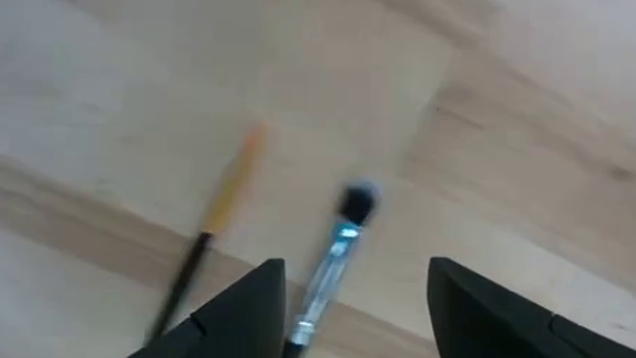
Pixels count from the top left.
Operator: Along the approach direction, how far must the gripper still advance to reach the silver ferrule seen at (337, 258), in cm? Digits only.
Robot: 3.3
